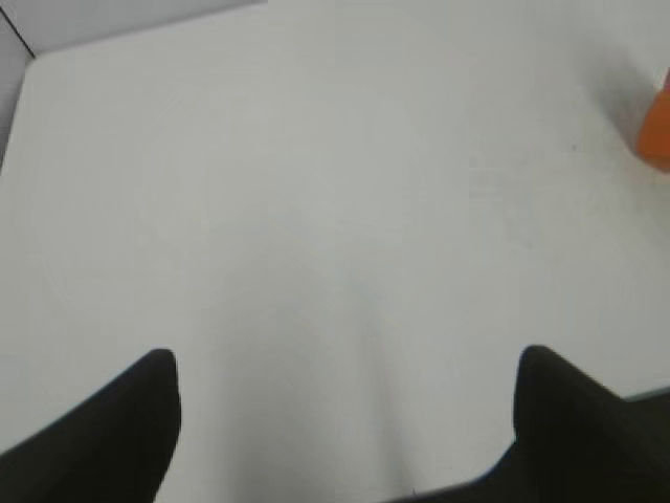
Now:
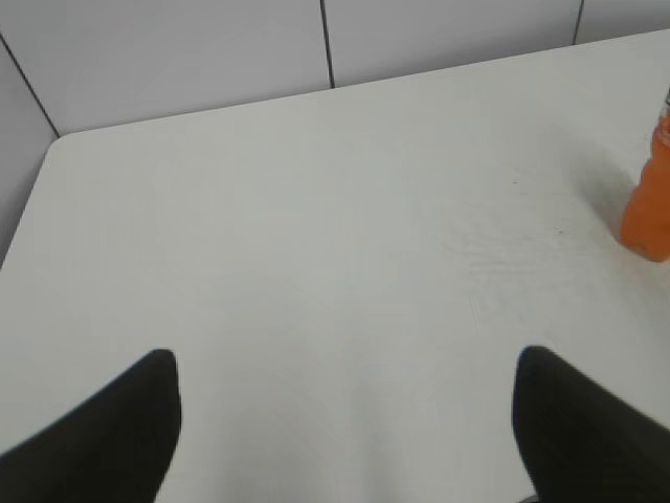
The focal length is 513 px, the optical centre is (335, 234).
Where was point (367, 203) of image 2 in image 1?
[368, 121]
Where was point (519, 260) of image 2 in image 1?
[529, 178]
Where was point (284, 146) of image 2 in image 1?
[276, 59]
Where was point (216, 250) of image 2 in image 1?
[210, 178]
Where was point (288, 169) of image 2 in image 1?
[281, 85]
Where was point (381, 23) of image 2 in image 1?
out of view
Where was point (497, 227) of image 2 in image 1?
[506, 143]
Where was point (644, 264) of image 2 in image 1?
[661, 178]
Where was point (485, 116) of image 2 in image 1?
[494, 17]
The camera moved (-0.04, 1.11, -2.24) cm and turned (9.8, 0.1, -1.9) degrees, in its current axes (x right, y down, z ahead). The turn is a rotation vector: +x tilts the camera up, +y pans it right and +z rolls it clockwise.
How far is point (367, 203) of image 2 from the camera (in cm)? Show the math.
Same point in image 1: (368, 121)
Lens distortion: small
With the camera's turn undone = (368, 121) rotated by (-9.8, -0.1, 1.9) degrees = (369, 212)
Disparity in y = 212 - 203 = 9 px, too small to triangulate
Depth by eye ~ 56.4 cm
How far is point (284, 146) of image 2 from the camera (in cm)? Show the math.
Same point in image 1: (276, 59)
Lens distortion: small
With the camera's turn undone = (276, 59) rotated by (-9.8, -0.1, 1.9) degrees = (282, 151)
Disparity in y = 151 - 146 = 5 px, too small to triangulate
Depth by eye ~ 66.3 cm
